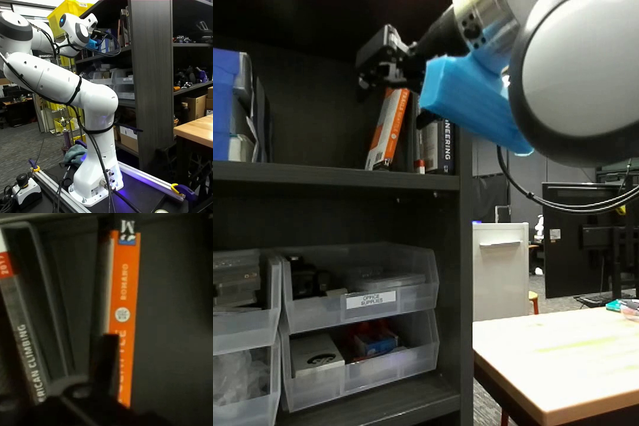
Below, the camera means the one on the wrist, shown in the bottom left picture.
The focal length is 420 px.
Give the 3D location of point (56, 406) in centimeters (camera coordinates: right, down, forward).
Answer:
(-1.3, 2.4, 11.8)

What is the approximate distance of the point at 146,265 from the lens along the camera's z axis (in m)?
0.57

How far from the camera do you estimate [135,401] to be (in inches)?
23.65

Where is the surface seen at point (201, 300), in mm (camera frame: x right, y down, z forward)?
(135, -27, 582)

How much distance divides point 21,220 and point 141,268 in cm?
37.0

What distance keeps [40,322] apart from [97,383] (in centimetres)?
13.3

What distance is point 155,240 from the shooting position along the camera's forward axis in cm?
57.0

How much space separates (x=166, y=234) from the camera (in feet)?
1.87

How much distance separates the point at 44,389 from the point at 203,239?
0.40 meters

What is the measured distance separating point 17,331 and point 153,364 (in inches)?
15.02

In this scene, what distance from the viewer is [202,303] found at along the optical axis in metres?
0.58

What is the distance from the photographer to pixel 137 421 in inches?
3.76

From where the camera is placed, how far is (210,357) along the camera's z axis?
0.60 meters

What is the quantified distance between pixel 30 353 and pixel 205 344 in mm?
402

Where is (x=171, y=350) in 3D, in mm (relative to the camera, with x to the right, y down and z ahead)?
(94, 44, 592)

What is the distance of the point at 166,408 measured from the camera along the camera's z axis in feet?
1.99

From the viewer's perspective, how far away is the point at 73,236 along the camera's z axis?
541 mm
